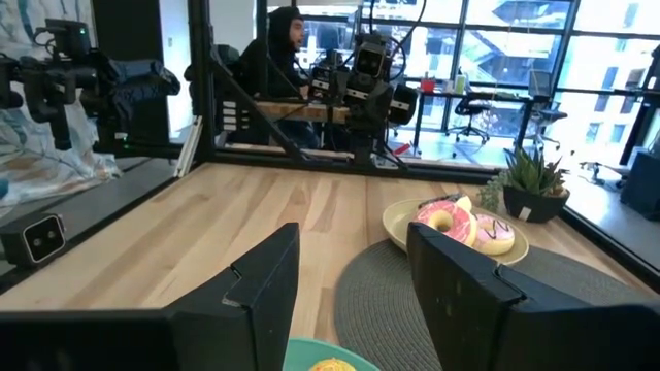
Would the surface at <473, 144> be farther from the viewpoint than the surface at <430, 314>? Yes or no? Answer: yes
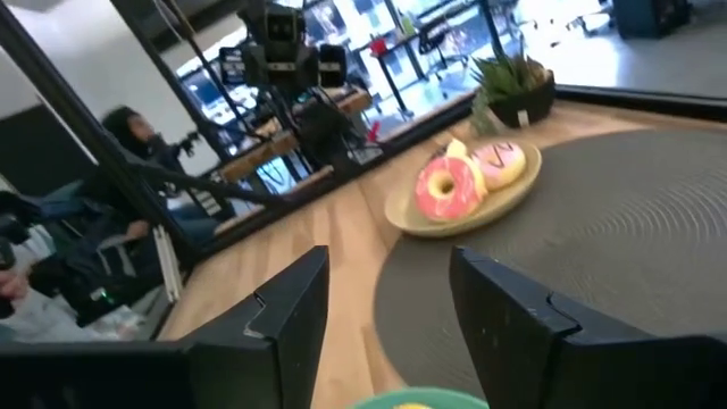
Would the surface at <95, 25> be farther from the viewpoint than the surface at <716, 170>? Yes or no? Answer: yes
